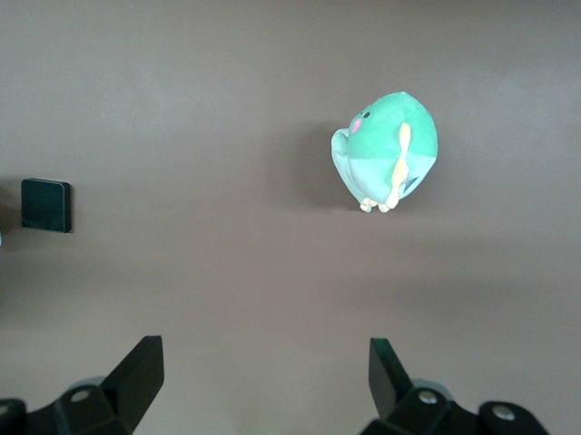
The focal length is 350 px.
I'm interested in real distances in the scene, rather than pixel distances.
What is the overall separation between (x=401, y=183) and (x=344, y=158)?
121 millimetres

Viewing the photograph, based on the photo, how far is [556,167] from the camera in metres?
0.550

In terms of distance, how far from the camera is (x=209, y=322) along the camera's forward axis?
0.615m

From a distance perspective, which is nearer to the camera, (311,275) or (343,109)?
(343,109)

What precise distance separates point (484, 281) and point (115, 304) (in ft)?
2.087

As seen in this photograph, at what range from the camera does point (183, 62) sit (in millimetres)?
539

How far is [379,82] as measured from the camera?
0.536 metres

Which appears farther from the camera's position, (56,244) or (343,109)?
(56,244)

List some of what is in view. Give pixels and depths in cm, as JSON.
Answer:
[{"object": "phone", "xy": [45, 205], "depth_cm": 57.3}]

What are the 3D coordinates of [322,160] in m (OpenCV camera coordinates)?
(0.048, -0.093, 0.560)

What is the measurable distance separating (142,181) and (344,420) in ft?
1.820

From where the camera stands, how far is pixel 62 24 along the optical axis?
53.5 centimetres

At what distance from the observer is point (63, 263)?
0.605 meters

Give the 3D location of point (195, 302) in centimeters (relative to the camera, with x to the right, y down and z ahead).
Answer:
(-16.9, 14.5, 61.0)

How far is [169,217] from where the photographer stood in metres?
0.584

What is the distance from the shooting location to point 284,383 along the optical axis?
0.632m

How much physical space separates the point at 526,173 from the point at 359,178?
1.045 ft

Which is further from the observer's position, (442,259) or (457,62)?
(442,259)
